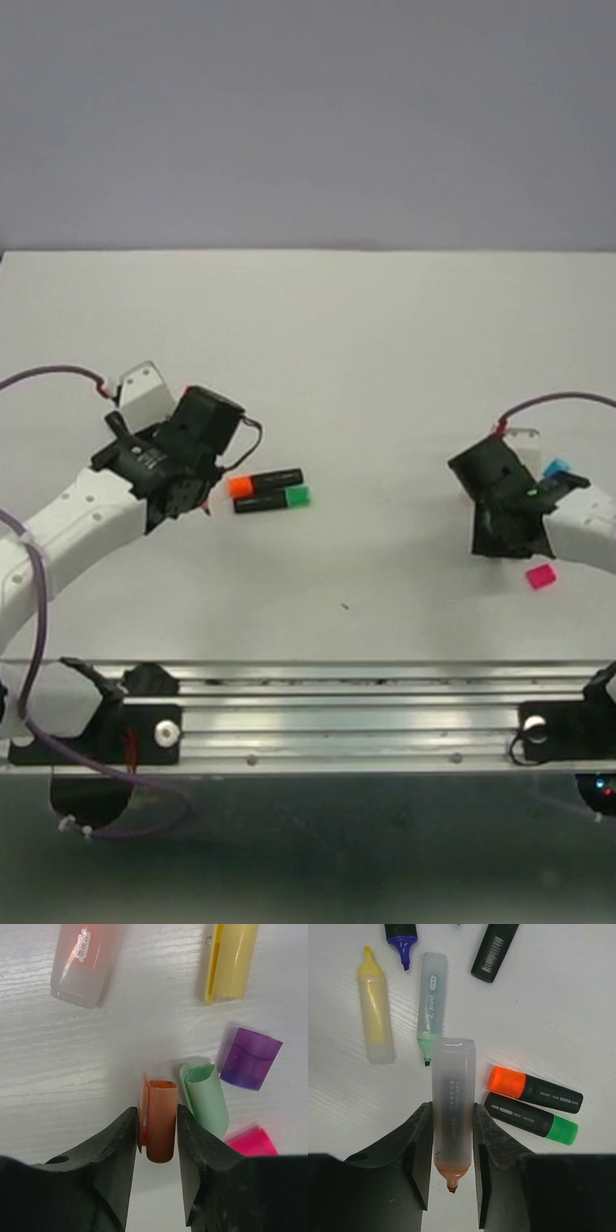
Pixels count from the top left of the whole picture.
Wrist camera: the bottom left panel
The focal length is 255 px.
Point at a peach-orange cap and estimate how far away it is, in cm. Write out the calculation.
Pixel: (161, 1116)
Endpoints: (153, 1161), (159, 1080)
Size in the image = √((159 − 153)² + (1161 − 1080)²) = 81 px
Real size ≈ 4.2 cm
Distance from the camera = focal length × real size / size in the image = 255 × 4.2 / 81 = 13.2 cm
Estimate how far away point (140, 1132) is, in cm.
13.1
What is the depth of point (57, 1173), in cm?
4.3
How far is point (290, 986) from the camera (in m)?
0.14
